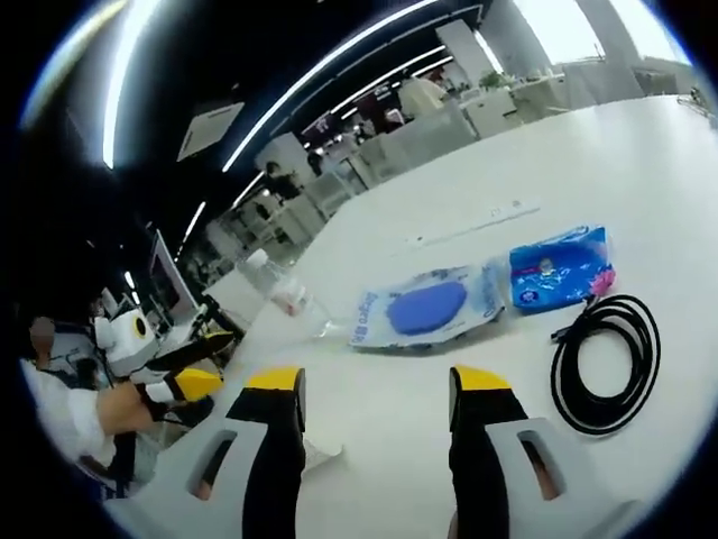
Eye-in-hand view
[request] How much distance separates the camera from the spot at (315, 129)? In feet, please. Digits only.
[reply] 10.1
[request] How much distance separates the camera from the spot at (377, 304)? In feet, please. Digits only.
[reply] 1.1
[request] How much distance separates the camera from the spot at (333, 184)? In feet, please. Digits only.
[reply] 9.2
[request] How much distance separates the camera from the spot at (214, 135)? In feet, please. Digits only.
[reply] 8.5
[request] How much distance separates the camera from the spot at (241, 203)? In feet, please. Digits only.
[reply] 15.4
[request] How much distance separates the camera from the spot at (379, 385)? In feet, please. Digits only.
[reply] 0.8
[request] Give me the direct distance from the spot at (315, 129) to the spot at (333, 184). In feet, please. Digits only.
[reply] 3.7
